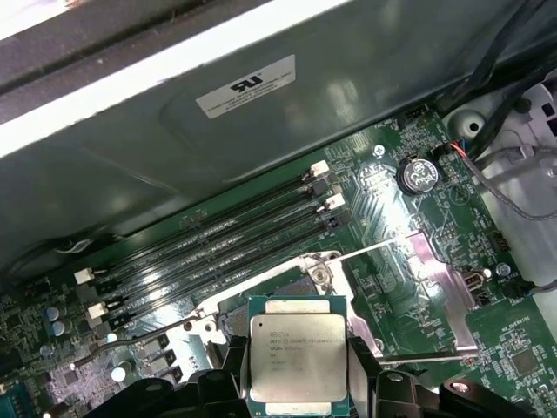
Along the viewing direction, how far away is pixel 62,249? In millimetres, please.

roughly 178 millimetres

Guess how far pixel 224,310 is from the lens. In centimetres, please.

roughly 20.0 centimetres

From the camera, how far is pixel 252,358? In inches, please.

roughly 5.7 inches

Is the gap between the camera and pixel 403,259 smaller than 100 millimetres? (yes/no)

no

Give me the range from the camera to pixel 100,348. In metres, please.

roughly 0.199 metres

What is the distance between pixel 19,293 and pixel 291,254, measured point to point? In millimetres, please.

roughly 161 millimetres

